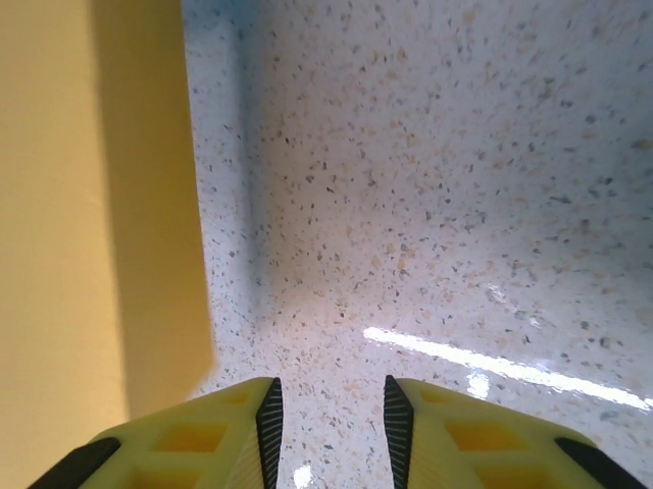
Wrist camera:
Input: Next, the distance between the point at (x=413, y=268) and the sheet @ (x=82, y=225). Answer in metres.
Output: 0.107
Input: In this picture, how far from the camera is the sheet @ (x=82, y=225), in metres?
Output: 0.102
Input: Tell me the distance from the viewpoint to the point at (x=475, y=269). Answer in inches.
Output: 5.3
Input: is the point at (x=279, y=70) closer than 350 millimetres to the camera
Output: yes
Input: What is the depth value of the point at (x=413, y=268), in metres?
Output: 0.150
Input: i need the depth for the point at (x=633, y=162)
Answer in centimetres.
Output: 10.4
